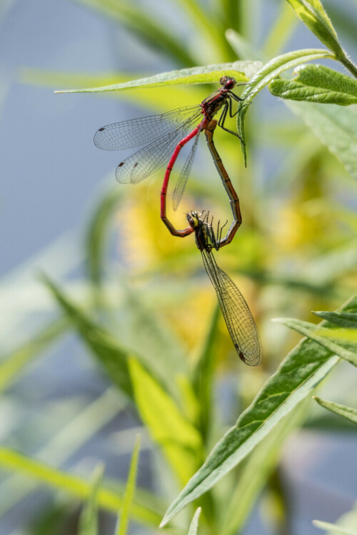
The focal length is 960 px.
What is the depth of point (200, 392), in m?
0.156
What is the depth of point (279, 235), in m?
0.211
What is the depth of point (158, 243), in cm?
21.4
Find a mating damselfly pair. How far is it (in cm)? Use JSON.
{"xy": [169, 147], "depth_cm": 17.3}
